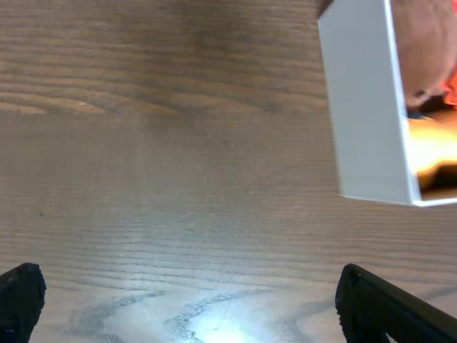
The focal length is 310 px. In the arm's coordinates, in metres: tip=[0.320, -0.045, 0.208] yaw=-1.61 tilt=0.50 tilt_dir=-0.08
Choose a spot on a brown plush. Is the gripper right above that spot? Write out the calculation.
Brown plush: pixel (425, 18)
Spot straight below the gripper: (178, 214)
Error right in the picture: about 0.191 m
Error up in the picture: about 0.163 m
Picture right, in the arm's axes = (cos(yaw), sin(yaw)) = (cos(-1.61), sin(-1.61)) = (-0.039, -0.999)
Picture up, in the arm's axes = (-sin(yaw), cos(yaw)) = (0.999, -0.039)
Move = error right * picture right + error up * picture up = 0.191 * (-0.039, -0.999) + 0.163 * (0.999, -0.039) = (0.155, -0.197) m
Target = tip + move = (0.320, -0.045) + (0.155, -0.197) = (0.475, -0.242) m
Distance to move = sqrt(0.155^2 + (-0.197)^2) = 0.251 m
Lined up (within 0.02 m)? 0.251 >= 0.02, so no
